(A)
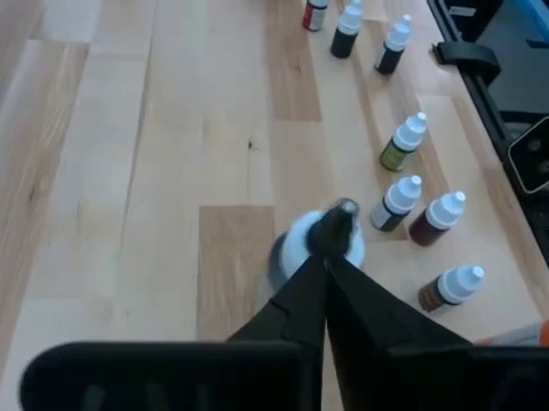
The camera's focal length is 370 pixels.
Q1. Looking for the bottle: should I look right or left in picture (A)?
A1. right

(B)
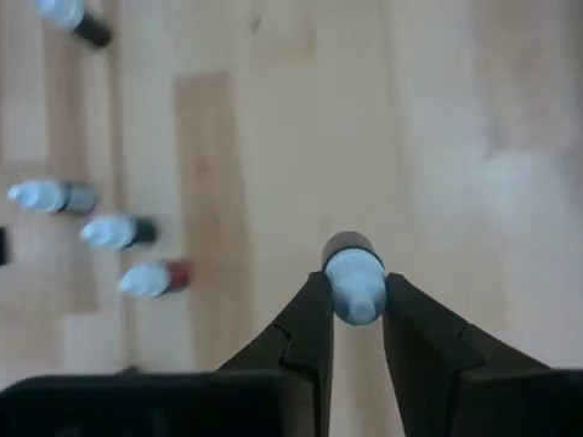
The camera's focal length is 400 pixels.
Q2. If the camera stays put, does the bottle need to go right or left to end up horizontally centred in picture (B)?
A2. right

